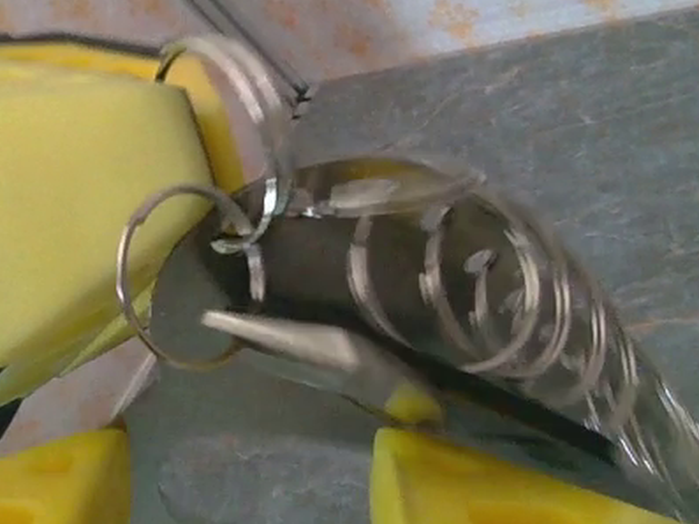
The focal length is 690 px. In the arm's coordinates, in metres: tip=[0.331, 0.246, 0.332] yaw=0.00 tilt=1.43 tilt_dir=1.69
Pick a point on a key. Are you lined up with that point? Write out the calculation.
Key: pixel (314, 345)
Spot straight below the gripper: (252, 460)
Offset right in the picture ≈ 0.024 m
Offset up in the picture ≈ -0.007 m (measured parallel to the ground, though from here the point appears above the landing spot)
Picture right, in the arm's axes = (cos(yaw), sin(yaw)) = (cos(0.00), sin(0.00)) = (1.000, 0.000)
Picture up, in the arm's axes = (-sin(yaw), cos(yaw)) = (0.000, 1.000)
Move = offset right · picture right + offset up · picture up = 0.024 · (1.000, 0.000) + (-0.007) · (0.000, 1.000) = (0.024, -0.007) m
New position = tip + move = (0.331, 0.246) + (0.024, -0.007) = (0.355, 0.239) m
Distance to move = √(0.024² + (-0.007)²) = 0.025 m
Lined up (within 0.02 m)? 0.025 ≥ 0.02, so no
